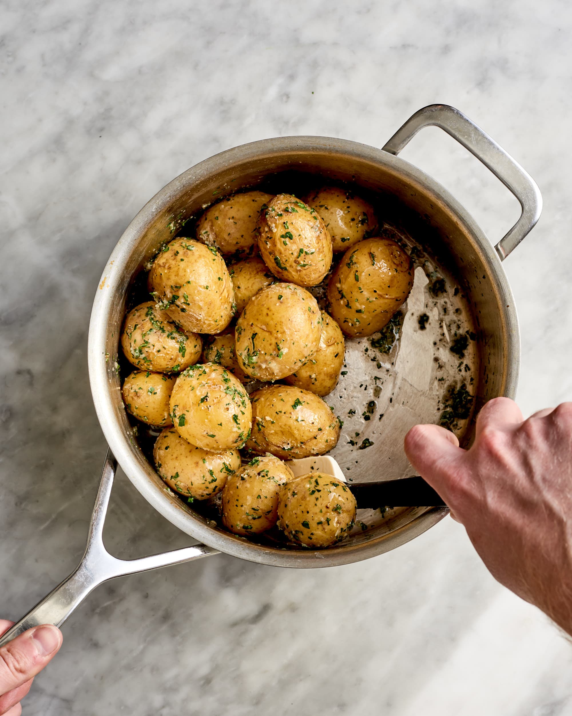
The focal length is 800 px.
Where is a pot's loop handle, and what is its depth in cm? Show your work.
Location: (486, 157)
Edges: (422, 109), (538, 219)
Apparent size = sqrt((538 - 422)^2 + (219 - 109)^2) = 160 px
Real size ≈ 9.0 cm
Distance = focal length * real size / apparent size = 800 * 9.0 / 160 = 45.0 cm
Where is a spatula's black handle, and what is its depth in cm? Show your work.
Location: (395, 494)
Edges: (352, 492), (442, 497)
Apparent size = sqrt((442 - 352)^2 + (497 - 492)^2) = 90 px
Real size ≈ 5.1 cm
Distance = focal length * real size / apparent size = 800 * 5.1 / 90 = 45.3 cm
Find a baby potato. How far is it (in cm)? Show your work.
Location: (369, 285)
Edges: (343, 331), (394, 241)
Apparent size = sqrt((394 - 343)^2 + (331 - 241)^2) = 103 px
Real size ≈ 6.4 cm
Distance = focal length * real size / apparent size = 800 * 6.4 / 103 = 49.7 cm
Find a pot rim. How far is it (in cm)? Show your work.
Location: (106, 389)
Edges: (181, 529), (370, 146)
Apparent size = sqrt((370 - 181)^2 + (529 - 146)^2) = 427 px
Real size ≈ 23.5 cm
Distance = focal length * real size / apparent size = 800 * 23.5 / 427 = 44.0 cm
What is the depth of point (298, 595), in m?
0.540
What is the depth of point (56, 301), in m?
0.546
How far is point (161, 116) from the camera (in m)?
0.558
